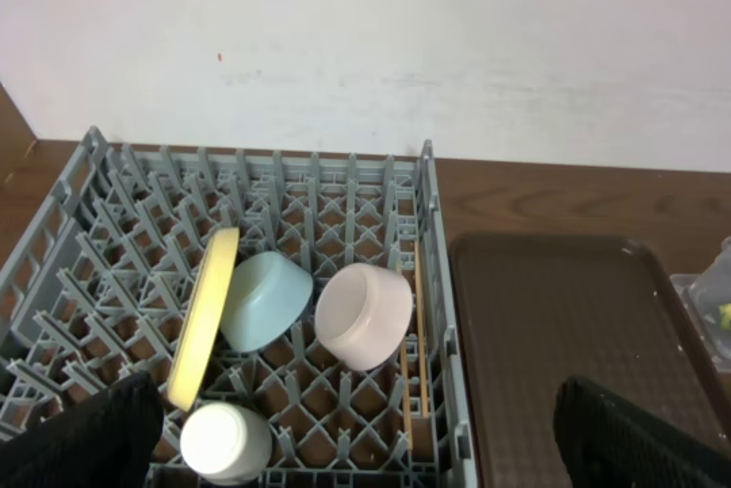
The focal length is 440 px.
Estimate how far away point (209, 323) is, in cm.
35.9
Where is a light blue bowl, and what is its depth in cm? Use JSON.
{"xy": [272, 285], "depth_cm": 45.1}
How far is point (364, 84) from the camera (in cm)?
65.7
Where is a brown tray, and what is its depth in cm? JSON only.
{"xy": [570, 309], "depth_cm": 57.9}
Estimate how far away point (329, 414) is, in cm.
47.0
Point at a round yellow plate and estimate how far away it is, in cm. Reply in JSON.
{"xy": [201, 327], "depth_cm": 35.9}
